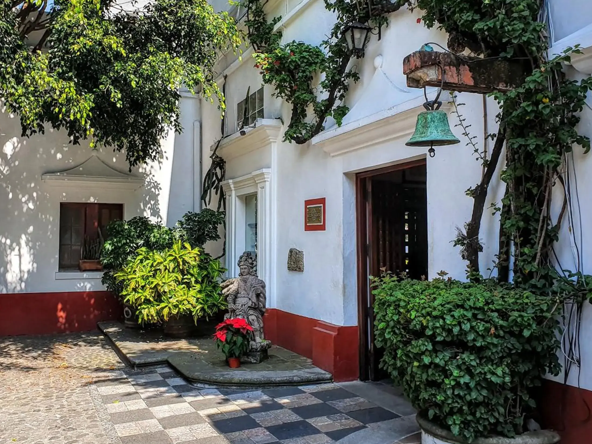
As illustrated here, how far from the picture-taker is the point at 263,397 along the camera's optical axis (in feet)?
19.3

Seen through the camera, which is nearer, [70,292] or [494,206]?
[494,206]

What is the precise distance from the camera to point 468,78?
3927mm

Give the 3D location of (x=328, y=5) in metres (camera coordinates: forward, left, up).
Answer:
(6.31, -0.37, 2.46)

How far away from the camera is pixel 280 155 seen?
7953 millimetres

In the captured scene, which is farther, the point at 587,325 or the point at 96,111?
the point at 96,111

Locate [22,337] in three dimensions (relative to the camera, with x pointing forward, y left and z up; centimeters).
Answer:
(946, 471, -198)

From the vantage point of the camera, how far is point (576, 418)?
3.85 m

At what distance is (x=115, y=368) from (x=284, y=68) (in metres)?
4.46

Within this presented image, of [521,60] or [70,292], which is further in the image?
[70,292]

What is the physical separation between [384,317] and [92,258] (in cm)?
749

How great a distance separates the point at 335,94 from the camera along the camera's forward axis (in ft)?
21.7

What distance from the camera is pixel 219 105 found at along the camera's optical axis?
9.24 metres

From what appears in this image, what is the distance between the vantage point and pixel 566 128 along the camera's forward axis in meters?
3.78

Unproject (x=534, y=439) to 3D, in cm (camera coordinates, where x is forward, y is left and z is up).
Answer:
(383, -159, -145)

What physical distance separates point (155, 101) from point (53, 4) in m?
1.71

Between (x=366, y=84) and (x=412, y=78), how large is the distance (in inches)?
87.7

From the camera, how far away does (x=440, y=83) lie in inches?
152

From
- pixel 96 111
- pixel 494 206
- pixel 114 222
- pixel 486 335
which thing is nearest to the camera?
pixel 486 335

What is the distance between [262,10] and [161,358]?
17.2 ft

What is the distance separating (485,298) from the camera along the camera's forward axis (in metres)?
3.79

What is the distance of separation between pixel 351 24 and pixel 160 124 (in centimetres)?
379

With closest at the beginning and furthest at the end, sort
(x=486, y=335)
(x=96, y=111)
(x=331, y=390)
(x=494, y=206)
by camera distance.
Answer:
(x=486, y=335)
(x=494, y=206)
(x=331, y=390)
(x=96, y=111)
